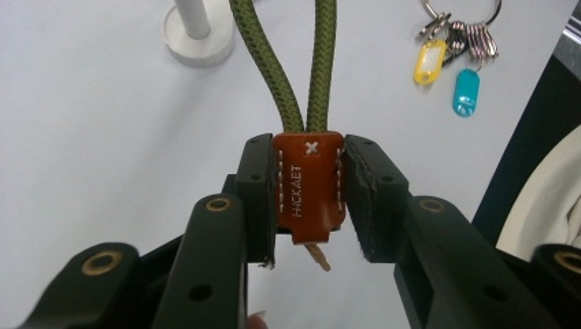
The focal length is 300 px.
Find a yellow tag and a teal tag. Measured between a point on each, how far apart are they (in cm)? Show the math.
Yellow tag: at (430, 59), depth ≈ 27.2 cm
Teal tag: at (465, 102), depth ≈ 27.4 cm
Offset in the image plane ≈ 5.1 cm
Depth offset = 27.4 − 27.2 = 0.2 cm
Distance = √(offset in the image plane² + depth offset²) = √(5.1² + 0.2²) = 5.1 cm
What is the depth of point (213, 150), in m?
0.25
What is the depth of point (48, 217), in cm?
22.4
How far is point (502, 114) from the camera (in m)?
0.28
